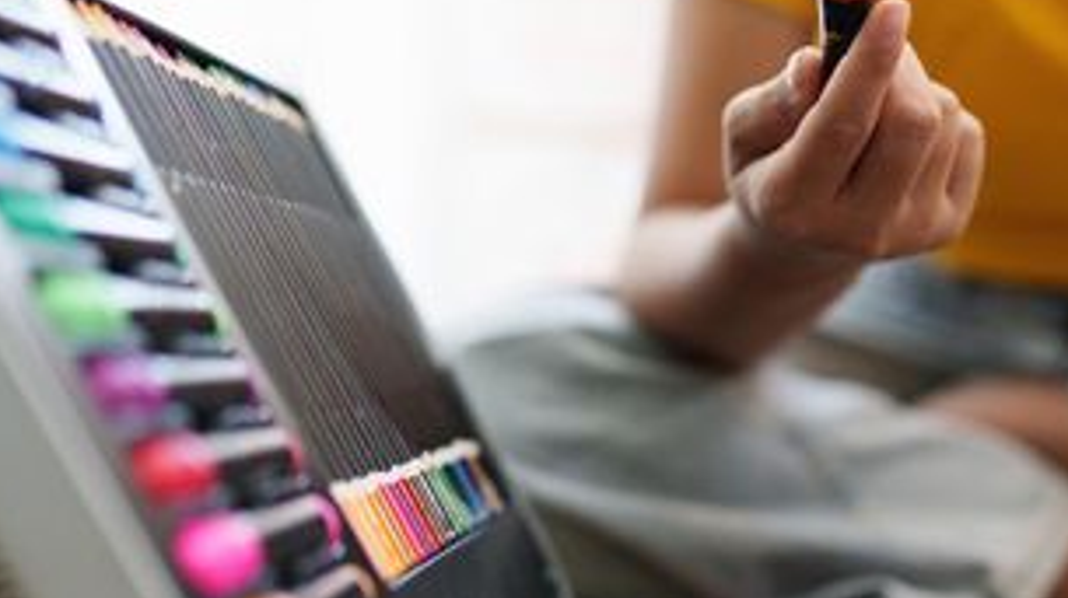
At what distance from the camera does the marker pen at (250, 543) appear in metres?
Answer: 0.750
